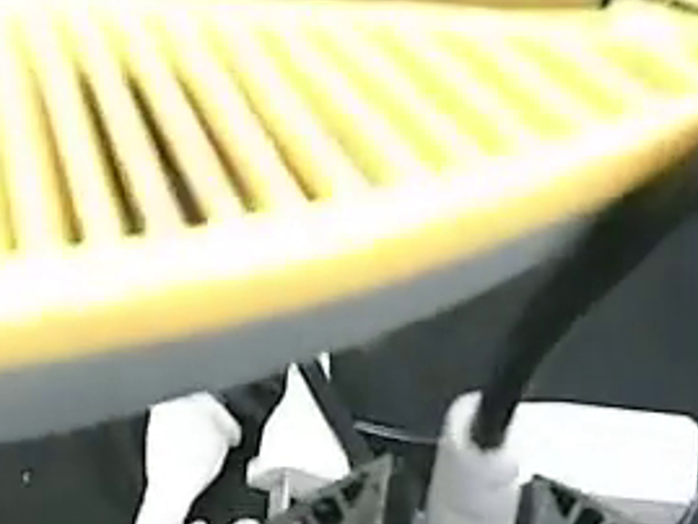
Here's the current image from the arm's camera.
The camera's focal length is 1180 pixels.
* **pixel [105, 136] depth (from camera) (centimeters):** 7.4
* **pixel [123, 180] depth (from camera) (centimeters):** 7.3
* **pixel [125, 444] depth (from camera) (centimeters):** 28.7
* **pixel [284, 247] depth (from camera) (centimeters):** 6.8
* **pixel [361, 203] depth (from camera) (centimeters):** 7.0
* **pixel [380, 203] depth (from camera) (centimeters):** 7.0
